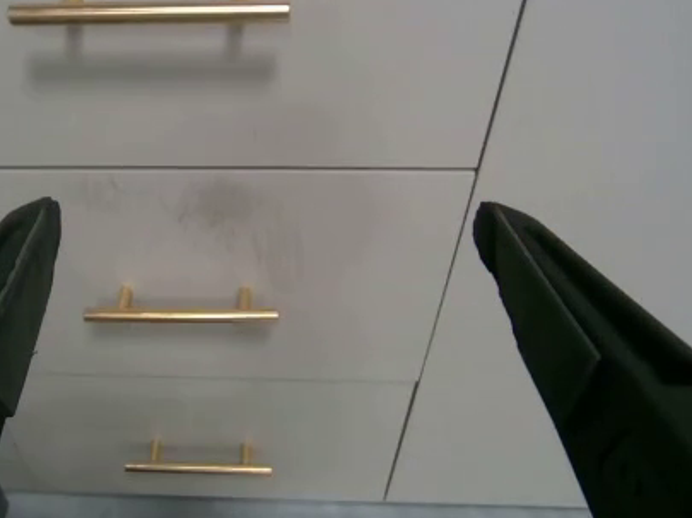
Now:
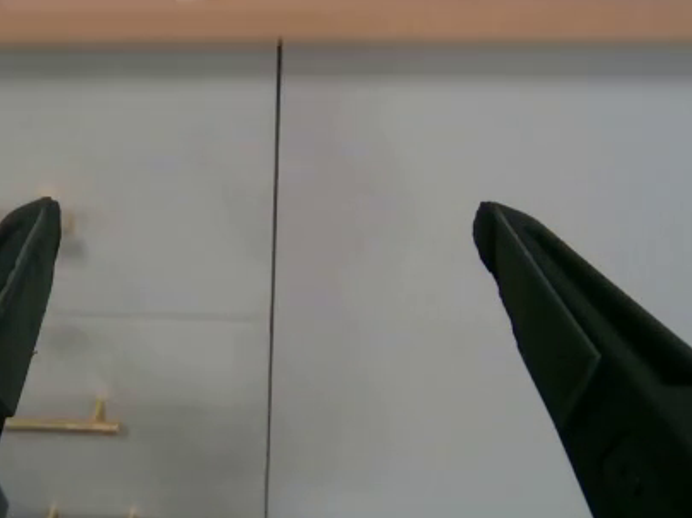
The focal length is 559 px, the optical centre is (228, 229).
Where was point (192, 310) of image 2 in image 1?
[385, 163]
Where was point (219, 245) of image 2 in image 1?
[446, 63]
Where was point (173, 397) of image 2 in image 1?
[327, 291]
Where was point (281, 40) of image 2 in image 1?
out of view
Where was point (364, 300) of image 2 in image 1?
[592, 145]
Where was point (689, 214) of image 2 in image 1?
out of view
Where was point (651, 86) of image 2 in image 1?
out of view
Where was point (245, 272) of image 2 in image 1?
[464, 105]
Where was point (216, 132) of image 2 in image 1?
out of view
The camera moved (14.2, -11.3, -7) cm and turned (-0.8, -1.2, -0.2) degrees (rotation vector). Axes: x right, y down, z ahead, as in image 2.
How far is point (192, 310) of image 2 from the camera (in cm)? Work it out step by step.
Same point in image 1: (385, 163)
Lens distortion: small
Without the rotation = (385, 163) rotated by (0.8, 1.2, 0.2) degrees = (398, 155)
Disparity in x = 398 - 192 = 206 px
Pixels from centre = 398 - 228 = 170 px
Depth = (focal length · move right - pixels from centre · move ahead) / disparity = (559 · 14.2 - 170 · (-7)) / 206 = (7937.8 - (-1190)) / 206 = 9127.8 / 206 = 44.3 cm
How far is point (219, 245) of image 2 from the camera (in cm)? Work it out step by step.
Same point in image 1: (446, 63)
Lens distortion: small
Without the rotation = (446, 63) rotated by (0.8, 1.2, 0.2) degrees = (461, 54)
Disparity in x = 461 - 219 = 242 px
Pixels from centre = 461 - 228 = 233 px
Depth = (focal length · move right - pixels from centre · move ahead) / disparity = (559 · 14.2 - 233 · (-7)) / 242 = (7937.8 - (-1631)) / 242 = 9568.8 / 242 = 39.5 cm
